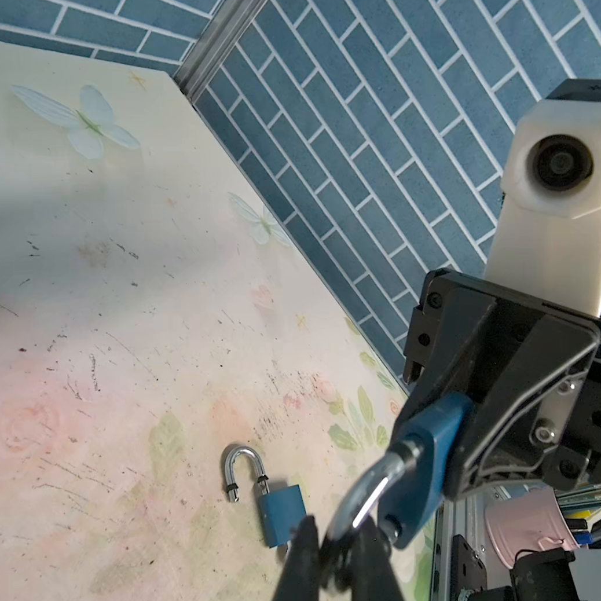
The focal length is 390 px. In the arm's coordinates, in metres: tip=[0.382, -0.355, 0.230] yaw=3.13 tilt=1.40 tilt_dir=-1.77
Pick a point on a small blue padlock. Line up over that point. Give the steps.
Small blue padlock: pixel (280, 504)
Going straight down, the gripper lands at: (329, 532)
Offset right in the image: about 0.148 m, ignoring height (the point only appears left of the landing spot because of the viewpoint)
Offset up in the image: about 0.113 m
Image right, in the arm's axes = (cos(yaw), sin(yaw)) = (cos(3.13), sin(3.13)) = (-1.000, 0.012)
Image up, in the arm's axes = (-sin(yaw), cos(yaw)) = (-0.012, -1.000)
Move = offset right * image right + offset up * image up = 0.148 * (-1.000, 0.012) + 0.113 * (-0.012, -1.000) = (-0.149, -0.111) m
Goal = tip + move = (0.382, -0.355) + (-0.149, -0.111) = (0.233, -0.466) m
Length of the move = sqrt((-0.149)^2 + (-0.111)^2) = 0.186 m
Lined up already (within 0.02 m)? 0.186 >= 0.02, so no
